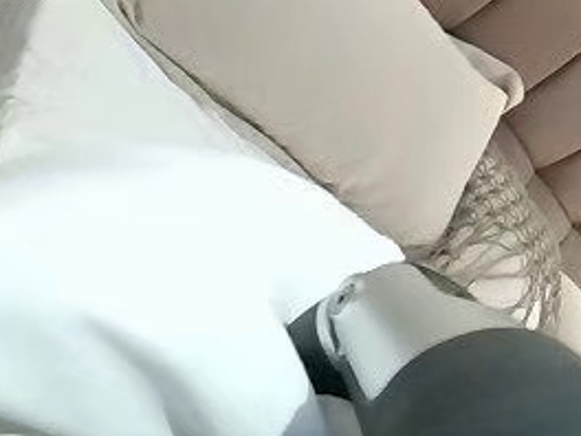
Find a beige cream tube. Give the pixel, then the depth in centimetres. I can't spot any beige cream tube.
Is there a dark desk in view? No
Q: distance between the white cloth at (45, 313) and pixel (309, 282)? ~4.5 cm
